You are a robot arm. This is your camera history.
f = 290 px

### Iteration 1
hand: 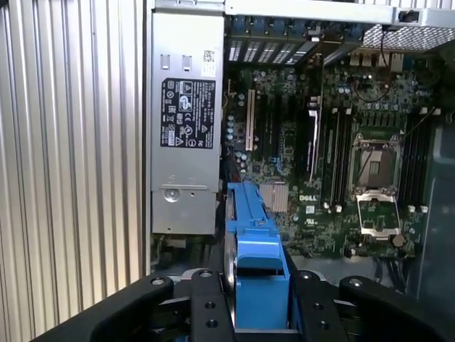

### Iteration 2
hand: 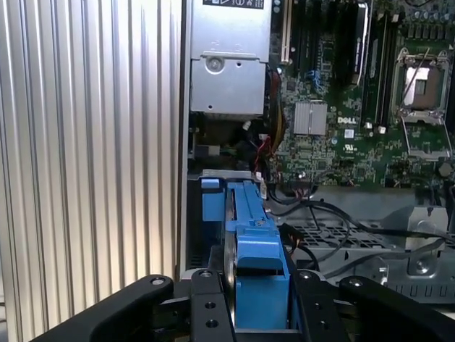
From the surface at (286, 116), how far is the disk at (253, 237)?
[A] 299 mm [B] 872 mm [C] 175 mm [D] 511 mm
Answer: [A]
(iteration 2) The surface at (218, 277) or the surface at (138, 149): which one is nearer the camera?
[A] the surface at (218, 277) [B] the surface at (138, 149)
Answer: [A]
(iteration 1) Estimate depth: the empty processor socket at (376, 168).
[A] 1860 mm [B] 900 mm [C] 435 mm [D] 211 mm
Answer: [C]
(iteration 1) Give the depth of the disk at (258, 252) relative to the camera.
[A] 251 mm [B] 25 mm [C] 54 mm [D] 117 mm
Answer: [D]
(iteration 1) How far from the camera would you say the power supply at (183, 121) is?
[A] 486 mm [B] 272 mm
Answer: [B]
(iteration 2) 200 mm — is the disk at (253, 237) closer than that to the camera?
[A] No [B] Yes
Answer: [B]
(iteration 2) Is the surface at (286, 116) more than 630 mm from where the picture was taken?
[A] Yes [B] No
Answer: [B]
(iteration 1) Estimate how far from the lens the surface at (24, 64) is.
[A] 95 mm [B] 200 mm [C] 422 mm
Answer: [C]
